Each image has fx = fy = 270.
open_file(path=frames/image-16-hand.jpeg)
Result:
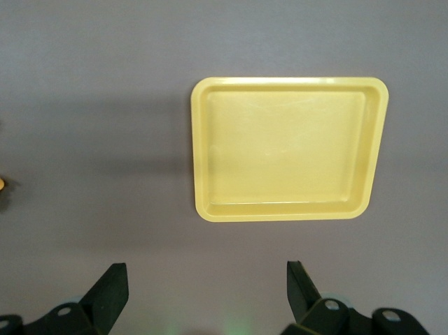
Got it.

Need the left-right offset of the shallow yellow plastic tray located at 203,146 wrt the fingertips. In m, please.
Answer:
left by 0.025 meters
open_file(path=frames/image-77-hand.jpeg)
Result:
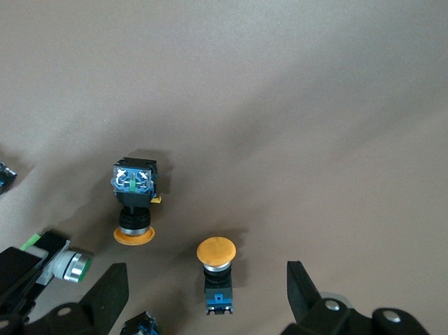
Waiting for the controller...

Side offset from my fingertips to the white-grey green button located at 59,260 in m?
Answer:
left by 0.150 meters
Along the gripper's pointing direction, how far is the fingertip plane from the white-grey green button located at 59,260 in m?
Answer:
0.095 meters
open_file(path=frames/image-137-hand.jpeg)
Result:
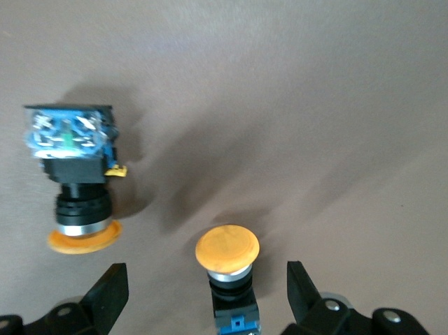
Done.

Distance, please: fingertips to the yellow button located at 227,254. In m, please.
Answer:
0.017 meters
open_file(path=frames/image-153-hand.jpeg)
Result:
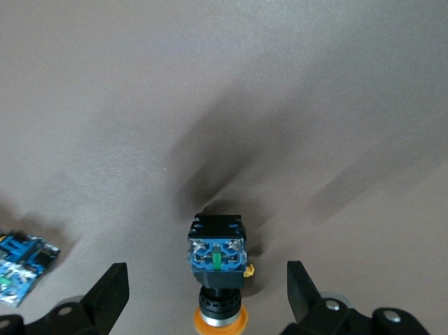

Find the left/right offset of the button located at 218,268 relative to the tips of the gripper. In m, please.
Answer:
right by 0.006 meters
